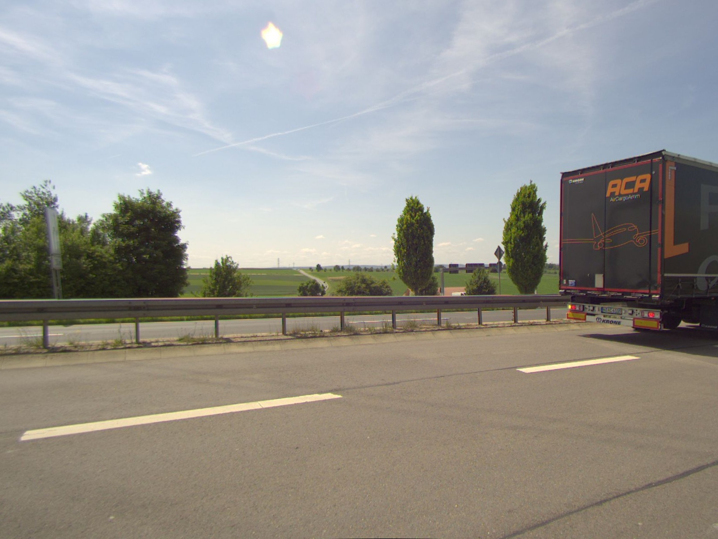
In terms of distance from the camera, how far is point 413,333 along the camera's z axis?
9.74 metres

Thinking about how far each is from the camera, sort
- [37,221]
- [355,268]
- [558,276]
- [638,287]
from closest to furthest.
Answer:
[638,287] → [558,276] → [37,221] → [355,268]

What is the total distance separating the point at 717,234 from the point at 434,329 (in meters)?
6.79

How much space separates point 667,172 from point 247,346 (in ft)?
29.8

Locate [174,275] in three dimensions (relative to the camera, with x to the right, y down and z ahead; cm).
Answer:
(-1534, 46, 3812)

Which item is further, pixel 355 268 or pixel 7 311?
pixel 355 268

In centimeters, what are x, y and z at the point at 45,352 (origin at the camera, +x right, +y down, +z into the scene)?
(-468, 120, 697)

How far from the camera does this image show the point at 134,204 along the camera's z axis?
37.4 metres

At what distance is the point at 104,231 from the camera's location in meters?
35.6

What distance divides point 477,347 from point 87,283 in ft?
104

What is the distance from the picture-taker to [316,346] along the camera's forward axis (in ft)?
28.2

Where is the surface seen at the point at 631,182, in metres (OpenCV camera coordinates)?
(5.90, -1.82, 9.20)

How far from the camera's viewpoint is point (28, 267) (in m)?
29.9

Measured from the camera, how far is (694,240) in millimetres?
9206

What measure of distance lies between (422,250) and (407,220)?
2.25 metres

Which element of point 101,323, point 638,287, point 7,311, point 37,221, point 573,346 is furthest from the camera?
point 37,221

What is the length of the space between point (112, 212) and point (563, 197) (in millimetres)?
35549

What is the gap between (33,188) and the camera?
38.7m

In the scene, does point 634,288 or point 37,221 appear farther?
point 37,221

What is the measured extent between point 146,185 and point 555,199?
35466mm

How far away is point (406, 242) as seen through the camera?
3103 centimetres

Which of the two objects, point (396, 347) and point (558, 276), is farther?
point (558, 276)

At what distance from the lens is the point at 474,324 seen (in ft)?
35.1
